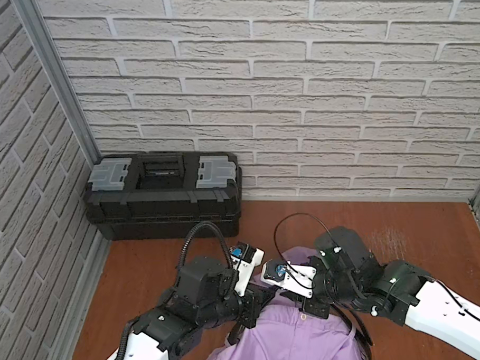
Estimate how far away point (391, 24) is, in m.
0.86
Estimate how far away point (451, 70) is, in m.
0.95
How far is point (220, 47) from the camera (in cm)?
90.2
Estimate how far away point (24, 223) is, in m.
0.83
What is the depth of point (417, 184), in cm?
123.7
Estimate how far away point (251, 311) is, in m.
0.67
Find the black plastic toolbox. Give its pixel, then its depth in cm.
(129, 196), 99.5 cm
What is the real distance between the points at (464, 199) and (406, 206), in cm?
21.2
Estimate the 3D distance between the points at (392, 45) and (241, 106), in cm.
40.3
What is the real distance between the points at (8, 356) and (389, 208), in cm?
106.8
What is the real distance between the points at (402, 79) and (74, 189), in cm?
91.3
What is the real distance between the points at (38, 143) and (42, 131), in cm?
3.9
